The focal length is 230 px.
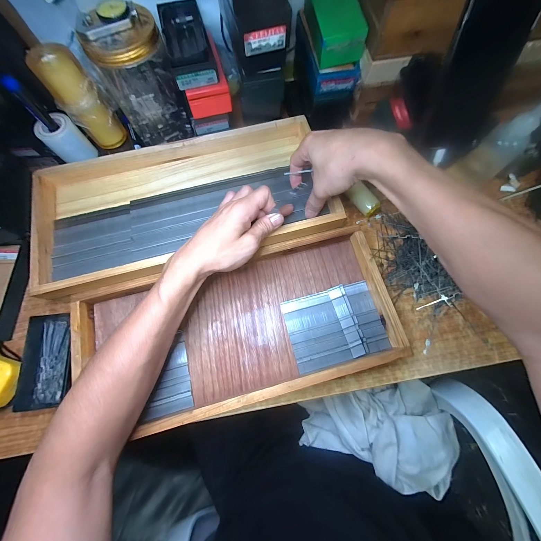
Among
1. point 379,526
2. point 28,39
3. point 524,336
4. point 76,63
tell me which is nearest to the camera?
point 524,336

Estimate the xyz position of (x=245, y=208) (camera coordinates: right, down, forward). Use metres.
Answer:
(-0.029, -0.071, 0.268)

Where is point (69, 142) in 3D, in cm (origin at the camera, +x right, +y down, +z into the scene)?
(-31.6, -20.2, 36.7)

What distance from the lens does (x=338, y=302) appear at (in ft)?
1.152

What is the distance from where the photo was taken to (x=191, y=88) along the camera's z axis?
1.052 ft

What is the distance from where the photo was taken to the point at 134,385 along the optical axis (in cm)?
23.6

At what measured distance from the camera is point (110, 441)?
229 mm

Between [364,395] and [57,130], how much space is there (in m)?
0.690

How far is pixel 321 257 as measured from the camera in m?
0.378

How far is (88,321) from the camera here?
1.101 ft

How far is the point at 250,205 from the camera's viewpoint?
272mm

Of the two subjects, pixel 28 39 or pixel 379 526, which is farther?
pixel 28 39

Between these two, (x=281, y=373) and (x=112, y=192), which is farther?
(x=112, y=192)

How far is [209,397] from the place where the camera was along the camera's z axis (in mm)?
318

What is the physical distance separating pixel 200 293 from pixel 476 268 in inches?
12.93

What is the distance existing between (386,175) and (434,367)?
0.283 m

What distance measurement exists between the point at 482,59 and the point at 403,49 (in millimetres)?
111

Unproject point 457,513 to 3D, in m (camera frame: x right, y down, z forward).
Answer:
(0.409, 0.533, 0.511)

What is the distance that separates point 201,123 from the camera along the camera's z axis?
36.6cm

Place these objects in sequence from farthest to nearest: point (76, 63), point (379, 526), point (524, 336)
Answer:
point (76, 63) > point (379, 526) > point (524, 336)

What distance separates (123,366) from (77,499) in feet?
0.350

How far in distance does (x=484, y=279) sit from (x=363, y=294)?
0.545 ft

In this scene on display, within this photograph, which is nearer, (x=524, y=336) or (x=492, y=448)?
(x=524, y=336)
